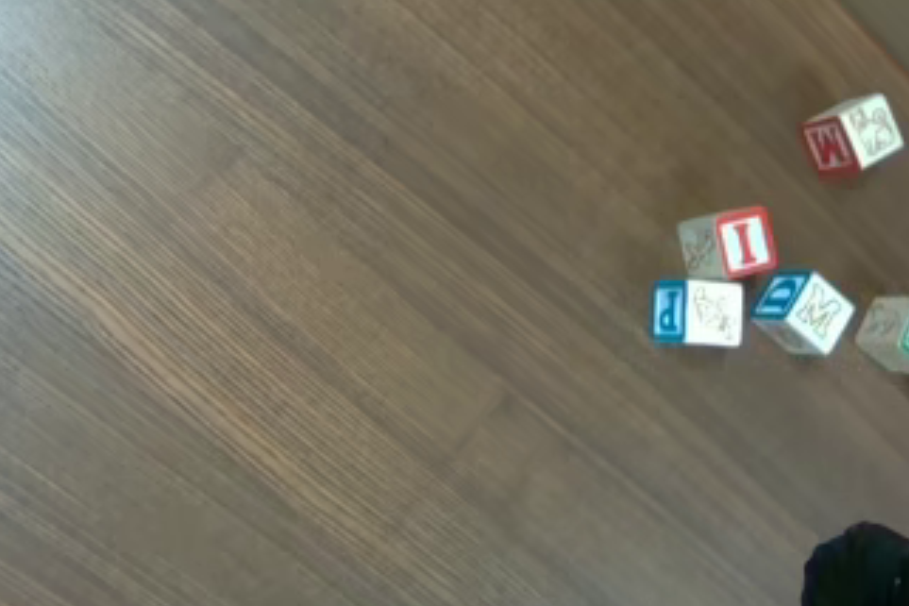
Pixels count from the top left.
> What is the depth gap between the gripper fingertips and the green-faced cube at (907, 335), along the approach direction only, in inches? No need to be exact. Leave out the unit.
13
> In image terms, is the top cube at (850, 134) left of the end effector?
No.
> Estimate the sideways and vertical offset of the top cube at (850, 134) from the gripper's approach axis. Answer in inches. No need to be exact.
right by 9; down by 3
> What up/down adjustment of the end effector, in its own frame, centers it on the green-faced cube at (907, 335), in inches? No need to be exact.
down by 7
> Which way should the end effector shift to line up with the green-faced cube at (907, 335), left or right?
right
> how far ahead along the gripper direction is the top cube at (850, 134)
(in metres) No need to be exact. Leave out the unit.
0.37
